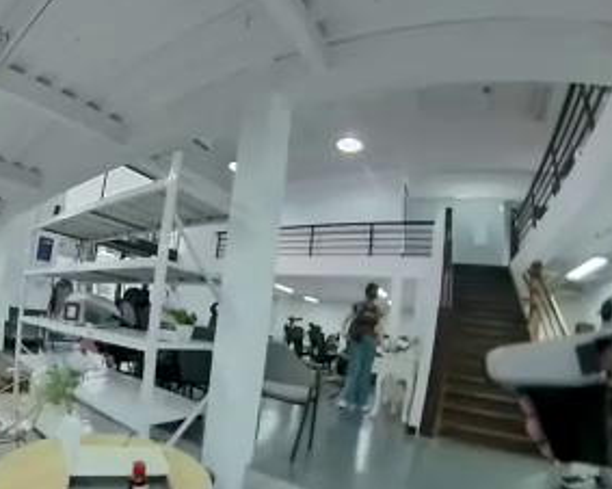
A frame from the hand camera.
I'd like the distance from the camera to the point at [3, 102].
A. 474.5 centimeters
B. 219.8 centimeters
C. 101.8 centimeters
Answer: B
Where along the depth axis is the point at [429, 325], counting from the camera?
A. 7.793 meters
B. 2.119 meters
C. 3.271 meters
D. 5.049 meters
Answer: C
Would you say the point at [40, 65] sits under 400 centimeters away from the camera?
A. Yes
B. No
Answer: A
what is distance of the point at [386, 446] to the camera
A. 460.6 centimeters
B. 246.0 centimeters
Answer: B
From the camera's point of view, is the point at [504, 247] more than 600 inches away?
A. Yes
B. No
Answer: B
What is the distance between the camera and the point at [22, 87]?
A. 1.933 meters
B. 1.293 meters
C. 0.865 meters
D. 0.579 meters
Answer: A
